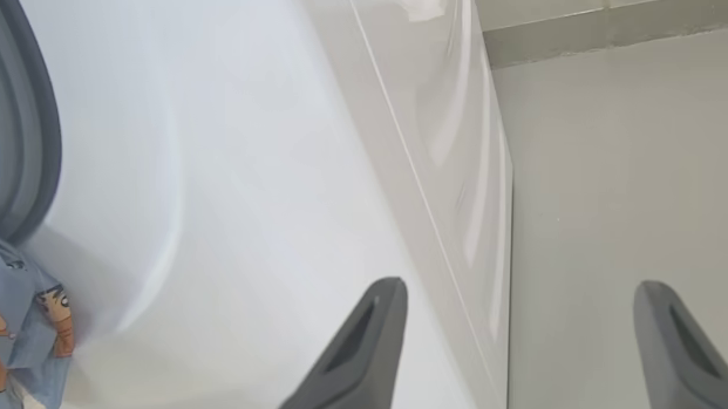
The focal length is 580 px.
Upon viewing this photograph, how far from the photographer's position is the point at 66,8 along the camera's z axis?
25.4cm

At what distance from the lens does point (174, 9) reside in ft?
0.73

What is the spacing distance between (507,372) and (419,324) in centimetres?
21.4

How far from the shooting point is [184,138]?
0.26 meters

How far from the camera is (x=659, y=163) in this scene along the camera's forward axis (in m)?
0.61

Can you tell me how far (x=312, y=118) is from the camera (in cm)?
23.6

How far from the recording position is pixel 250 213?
10.98 inches

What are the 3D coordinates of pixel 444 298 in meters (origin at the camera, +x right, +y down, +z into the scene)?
(0.047, 0.055, 0.333)

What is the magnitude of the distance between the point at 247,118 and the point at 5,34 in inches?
4.31

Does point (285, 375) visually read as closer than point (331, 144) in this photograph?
No

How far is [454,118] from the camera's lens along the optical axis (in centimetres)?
41.1

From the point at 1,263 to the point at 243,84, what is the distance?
20.3cm

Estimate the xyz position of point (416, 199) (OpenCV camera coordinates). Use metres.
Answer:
(0.028, -0.002, 0.305)

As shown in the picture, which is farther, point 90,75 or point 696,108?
point 696,108

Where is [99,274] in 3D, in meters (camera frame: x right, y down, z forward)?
(-0.146, 0.040, 0.365)

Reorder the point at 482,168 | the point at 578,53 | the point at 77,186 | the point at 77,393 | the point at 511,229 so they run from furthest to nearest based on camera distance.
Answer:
the point at 578,53
the point at 511,229
the point at 482,168
the point at 77,393
the point at 77,186

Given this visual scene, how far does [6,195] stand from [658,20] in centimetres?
79.1

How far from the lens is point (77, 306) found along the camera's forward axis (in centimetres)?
38.5

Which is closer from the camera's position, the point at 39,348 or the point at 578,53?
the point at 39,348

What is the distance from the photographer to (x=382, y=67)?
27.8cm

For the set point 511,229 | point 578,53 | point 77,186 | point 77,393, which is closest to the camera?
point 77,186

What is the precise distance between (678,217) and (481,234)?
0.25 m

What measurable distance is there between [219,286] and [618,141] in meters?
0.53
